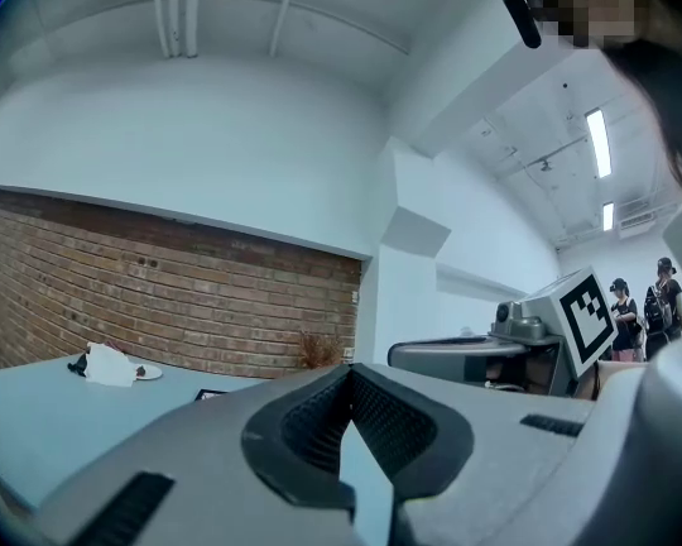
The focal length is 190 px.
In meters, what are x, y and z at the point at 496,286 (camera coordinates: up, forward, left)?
(-0.137, 1.593, -1.566)

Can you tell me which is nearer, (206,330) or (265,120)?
(206,330)

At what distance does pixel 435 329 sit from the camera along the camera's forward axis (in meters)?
0.999

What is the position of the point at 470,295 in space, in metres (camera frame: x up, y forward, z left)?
(-0.198, 1.486, -1.143)

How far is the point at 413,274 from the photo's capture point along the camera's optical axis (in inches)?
40.18

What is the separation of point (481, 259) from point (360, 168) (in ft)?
4.311

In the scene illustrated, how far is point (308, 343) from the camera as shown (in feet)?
2.601

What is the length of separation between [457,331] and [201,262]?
175.9 centimetres

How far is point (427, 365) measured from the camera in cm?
13.1

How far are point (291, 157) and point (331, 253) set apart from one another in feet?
1.917

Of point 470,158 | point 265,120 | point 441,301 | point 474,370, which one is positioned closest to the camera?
point 474,370

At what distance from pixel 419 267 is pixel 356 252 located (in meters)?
0.386

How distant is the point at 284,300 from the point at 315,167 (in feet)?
2.431

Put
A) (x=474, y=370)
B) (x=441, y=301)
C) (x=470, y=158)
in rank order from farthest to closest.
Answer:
(x=470, y=158) > (x=441, y=301) > (x=474, y=370)

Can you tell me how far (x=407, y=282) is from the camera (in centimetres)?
99.6

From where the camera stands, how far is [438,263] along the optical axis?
1.226 m

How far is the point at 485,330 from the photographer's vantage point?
1498 mm

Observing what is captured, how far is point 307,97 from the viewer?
1.096 metres

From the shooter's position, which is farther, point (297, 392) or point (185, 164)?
point (185, 164)

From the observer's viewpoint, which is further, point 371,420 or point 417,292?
point 417,292

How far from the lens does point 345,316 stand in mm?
1028

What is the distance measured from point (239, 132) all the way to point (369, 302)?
118.7 centimetres

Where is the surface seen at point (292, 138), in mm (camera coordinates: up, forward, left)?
(789, 968, 289)
